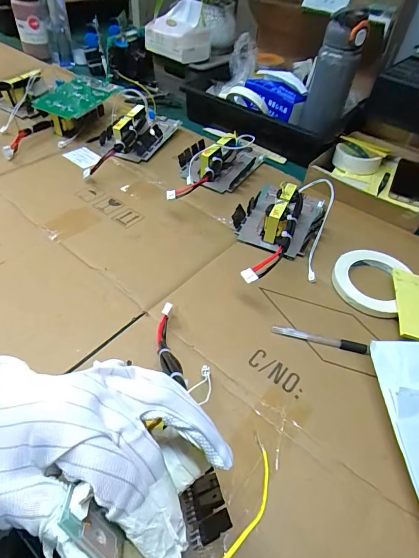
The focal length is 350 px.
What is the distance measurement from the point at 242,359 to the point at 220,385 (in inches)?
1.62

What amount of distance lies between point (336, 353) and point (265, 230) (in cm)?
20.4

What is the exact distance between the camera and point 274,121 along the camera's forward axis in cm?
71.3

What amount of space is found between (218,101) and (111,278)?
0.520 metres

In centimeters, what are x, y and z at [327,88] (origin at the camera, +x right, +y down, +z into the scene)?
(23.0, -37.3, 67.4)

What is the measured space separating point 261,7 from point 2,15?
0.964 metres

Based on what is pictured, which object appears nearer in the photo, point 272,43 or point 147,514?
point 147,514

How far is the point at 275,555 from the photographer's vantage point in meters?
0.278

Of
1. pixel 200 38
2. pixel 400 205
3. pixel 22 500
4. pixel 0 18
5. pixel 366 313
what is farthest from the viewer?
pixel 0 18

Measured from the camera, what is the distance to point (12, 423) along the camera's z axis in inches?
6.52

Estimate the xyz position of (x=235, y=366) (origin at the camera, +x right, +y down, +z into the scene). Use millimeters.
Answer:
(29, 97, 384)

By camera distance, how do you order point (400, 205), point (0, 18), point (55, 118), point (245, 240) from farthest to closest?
point (0, 18) → point (55, 118) → point (400, 205) → point (245, 240)

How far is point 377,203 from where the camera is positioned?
1.954 feet

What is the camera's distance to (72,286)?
44.7 centimetres

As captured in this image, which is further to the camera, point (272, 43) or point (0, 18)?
point (0, 18)

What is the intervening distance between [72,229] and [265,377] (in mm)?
352

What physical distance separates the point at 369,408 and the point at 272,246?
0.839 ft

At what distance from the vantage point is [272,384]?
0.374m

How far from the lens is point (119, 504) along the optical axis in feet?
0.505

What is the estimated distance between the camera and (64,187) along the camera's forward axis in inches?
23.57

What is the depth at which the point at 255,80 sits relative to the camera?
773 mm

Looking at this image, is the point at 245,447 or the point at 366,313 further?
the point at 366,313

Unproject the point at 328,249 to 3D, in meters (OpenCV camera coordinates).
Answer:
(0.183, -0.045, 0.533)
